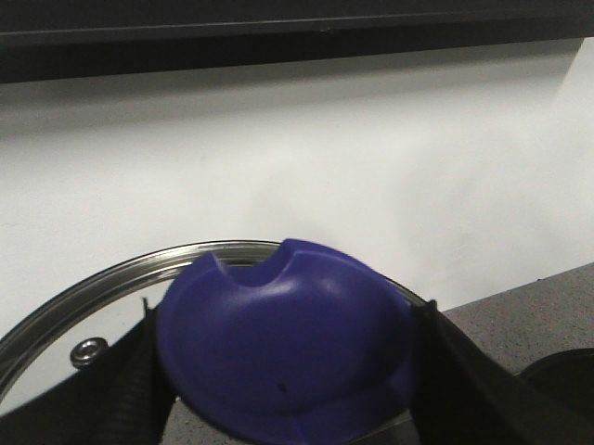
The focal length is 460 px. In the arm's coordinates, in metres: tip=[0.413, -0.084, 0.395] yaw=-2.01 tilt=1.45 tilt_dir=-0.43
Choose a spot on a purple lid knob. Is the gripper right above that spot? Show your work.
Purple lid knob: pixel (288, 349)
Where the gripper would land: (296, 334)
Error right in the picture: about -0.001 m
Error up in the picture: about -0.012 m
Picture right, in the arm's axes = (cos(yaw), sin(yaw)) = (cos(-2.01), sin(-2.01)) = (-0.425, -0.905)
Picture up, in the arm's axes = (-sin(yaw), cos(yaw)) = (0.905, -0.425)
Move = error right * picture right + error up * picture up = -0.001 * (-0.425, -0.905) + (-0.012) * (0.905, -0.425) = (-0.010, 0.006) m
Target = tip + move = (0.413, -0.084) + (-0.010, 0.006) = (0.403, -0.078) m
Distance to move = sqrt((-0.010)^2 + 0.006^2) = 0.012 m
Lined up (within 0.02 m)? 0.012 < 0.02, so yes
